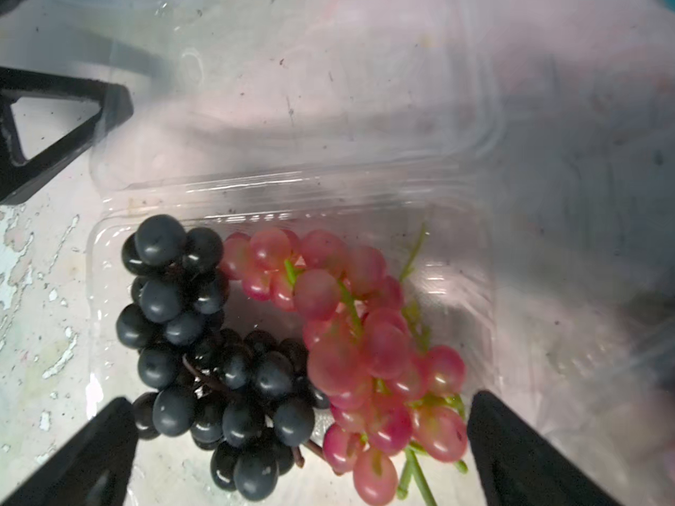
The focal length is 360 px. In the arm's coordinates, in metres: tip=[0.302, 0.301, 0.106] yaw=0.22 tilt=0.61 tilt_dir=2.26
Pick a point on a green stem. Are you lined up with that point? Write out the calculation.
Green stem: pixel (421, 482)
Going straight down, the gripper lands at: (323, 359)
Offset right in the image ≈ 0.035 m
Offset up in the image ≈ -0.064 m
Image right, in the arm's axes = (cos(yaw), sin(yaw)) = (cos(0.22), sin(0.22)) = (0.976, 0.218)
Image up, in the arm's axes = (-sin(yaw), cos(yaw)) = (-0.218, 0.976)
Move = offset right × image right + offset up × image up = 0.035 × (0.976, 0.218) + (-0.064) × (-0.218, 0.976) = (0.048, -0.055) m
Goal = tip + move = (0.302, 0.301) + (0.048, -0.055) = (0.350, 0.246) m
Length of the move = √(0.048² + (-0.055)²) = 0.073 m
Lined up (within 0.02 m)? 0.073 ≥ 0.02, so no
